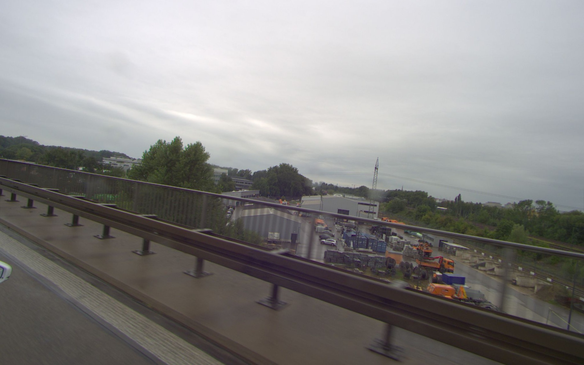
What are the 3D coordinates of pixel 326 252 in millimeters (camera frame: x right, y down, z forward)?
(7290, 13140, 65930)

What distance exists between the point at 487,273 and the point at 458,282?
2362cm

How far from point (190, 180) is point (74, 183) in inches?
1195

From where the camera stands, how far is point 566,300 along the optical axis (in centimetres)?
5319

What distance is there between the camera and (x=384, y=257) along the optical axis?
64.3 m

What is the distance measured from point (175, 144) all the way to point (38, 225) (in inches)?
1238

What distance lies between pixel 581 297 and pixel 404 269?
2958 centimetres

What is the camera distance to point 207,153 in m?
37.4

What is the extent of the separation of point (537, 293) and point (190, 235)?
213 feet

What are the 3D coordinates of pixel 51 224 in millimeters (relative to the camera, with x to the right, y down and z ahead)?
(-5172, 686, 6432)

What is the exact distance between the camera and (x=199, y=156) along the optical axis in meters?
35.6

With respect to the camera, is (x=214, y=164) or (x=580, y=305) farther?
(x=580, y=305)

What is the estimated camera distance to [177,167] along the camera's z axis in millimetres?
35815

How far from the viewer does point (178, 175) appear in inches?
1400

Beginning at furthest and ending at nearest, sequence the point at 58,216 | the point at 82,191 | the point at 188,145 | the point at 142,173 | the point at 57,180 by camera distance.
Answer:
the point at 142,173
the point at 188,145
the point at 57,180
the point at 82,191
the point at 58,216

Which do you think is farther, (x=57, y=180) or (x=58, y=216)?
(x=57, y=180)

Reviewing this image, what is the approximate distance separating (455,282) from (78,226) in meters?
59.8

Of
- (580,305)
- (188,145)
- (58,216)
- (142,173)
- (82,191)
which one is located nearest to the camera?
(58,216)

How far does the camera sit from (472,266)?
75.7 m

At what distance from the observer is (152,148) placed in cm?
3738

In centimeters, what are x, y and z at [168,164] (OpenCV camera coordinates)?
(-1455, -297, 3506)

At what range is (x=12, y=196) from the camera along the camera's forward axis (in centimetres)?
847
